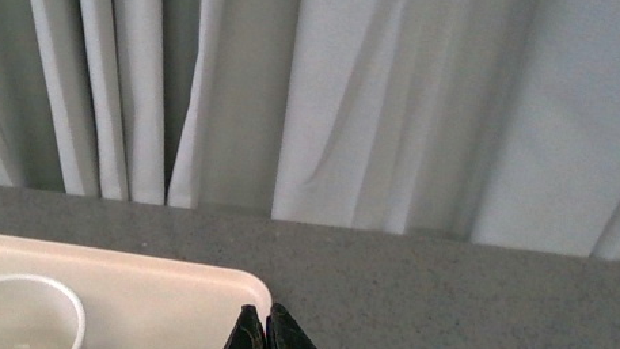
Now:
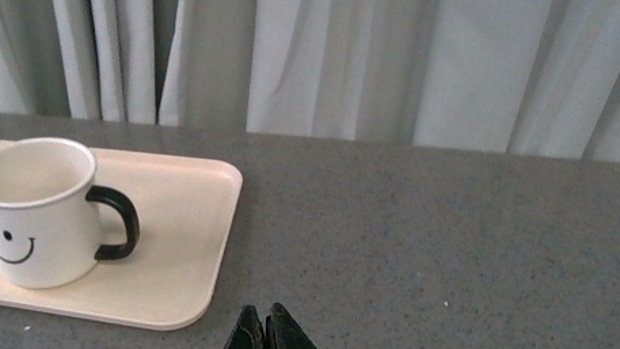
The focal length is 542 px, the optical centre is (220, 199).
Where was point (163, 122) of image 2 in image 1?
[173, 203]
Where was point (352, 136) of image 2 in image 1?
[400, 230]
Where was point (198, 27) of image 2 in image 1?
[218, 101]
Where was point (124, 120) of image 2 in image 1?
[127, 198]
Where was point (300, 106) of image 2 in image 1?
[339, 195]
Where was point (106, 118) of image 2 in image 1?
[106, 196]
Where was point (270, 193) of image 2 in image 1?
[305, 315]
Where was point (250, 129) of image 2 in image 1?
[277, 216]
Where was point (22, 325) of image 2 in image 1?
out of view
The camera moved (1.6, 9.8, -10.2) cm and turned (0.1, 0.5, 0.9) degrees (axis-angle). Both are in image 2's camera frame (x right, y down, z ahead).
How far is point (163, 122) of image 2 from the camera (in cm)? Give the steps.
Match in image 1: (173, 203)
Lens distortion: small
With the camera's turn undone = (173, 203) rotated by (-0.1, -0.5, -0.9) degrees = (168, 205)
Disparity in y = 205 - 122 = 83 px
Pixels from centre = 205 - 199 = 6 px
Depth = (focal length * move down - pixels from centre * move ahead) / disparity = (542 * 9.8 - 6 * (-10.2)) / 83 = (5311.6 - (-61.2)) / 83 = 5372.8 / 83 = 64.7 cm
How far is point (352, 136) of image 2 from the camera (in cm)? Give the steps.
Match in image 1: (400, 230)
Lens distortion: small
With the camera's turn undone = (400, 230) rotated by (-0.1, -0.5, -0.9) degrees = (395, 228)
Disparity in y = 228 - 136 = 92 px
Pixels from centre = 228 - 199 = 29 px
Depth = (focal length * move down - pixels from centre * move ahead) / disparity = (542 * 9.8 - 29 * (-10.2)) / 92 = (5311.6 - (-295.8)) / 92 = 5607.4 / 92 = 60.9 cm
